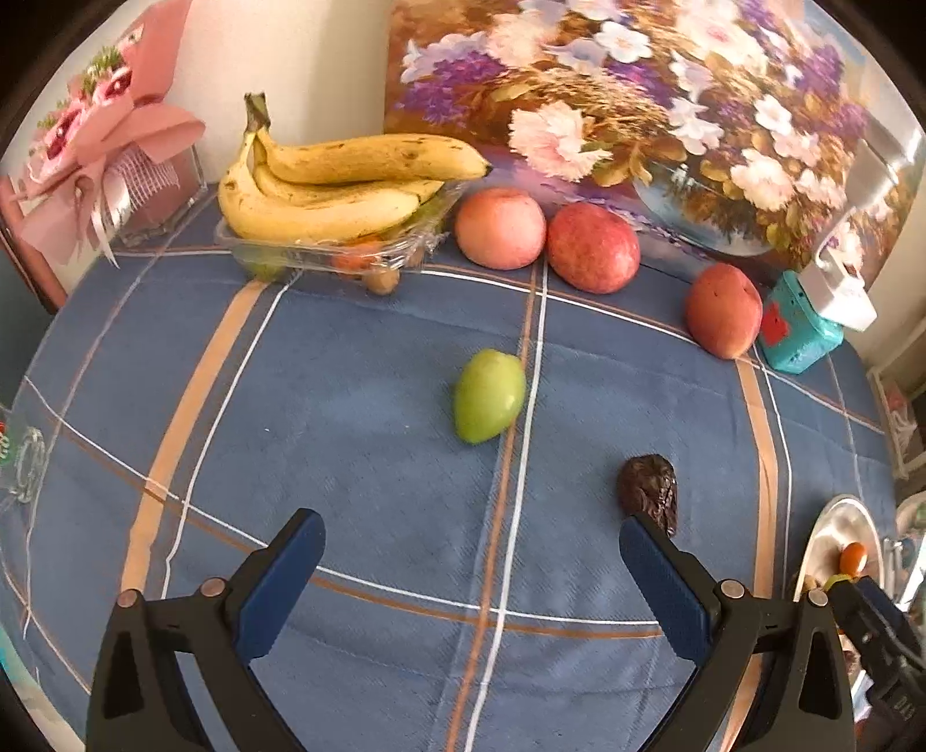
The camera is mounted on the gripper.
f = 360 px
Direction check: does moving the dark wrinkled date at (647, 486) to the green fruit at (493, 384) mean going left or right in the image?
left

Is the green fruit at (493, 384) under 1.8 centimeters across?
No.

